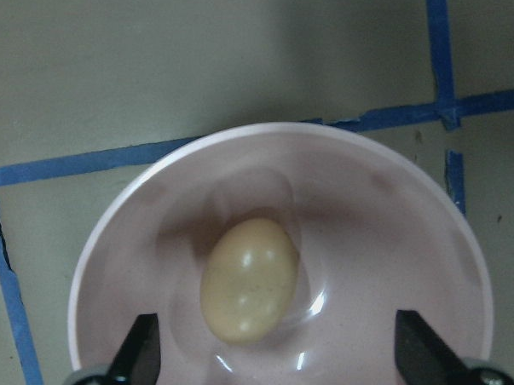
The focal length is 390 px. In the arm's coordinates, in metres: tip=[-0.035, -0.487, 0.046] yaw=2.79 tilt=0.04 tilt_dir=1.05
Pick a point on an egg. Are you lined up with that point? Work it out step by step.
Egg: pixel (250, 276)
Spot straight below the gripper: (271, 305)
Gap right in the image ≈ -0.010 m
Gap up in the image ≈ 0.012 m
Image right, in the arm's axes = (cos(yaw), sin(yaw)) = (cos(2.79), sin(2.79)) = (-0.939, 0.344)
Image up, in the arm's axes = (-sin(yaw), cos(yaw)) = (-0.344, -0.939)
Move = gap right * image right + gap up * image up = -0.010 * (-0.939, 0.344) + 0.012 * (-0.344, -0.939) = (0.005, -0.015) m
Target = tip + move = (-0.035, -0.487) + (0.005, -0.015) = (-0.030, -0.502) m
Distance to move = sqrt(0.005^2 + (-0.015)^2) = 0.016 m
Lined up (within 0.02 m)? 0.016 < 0.02, so yes
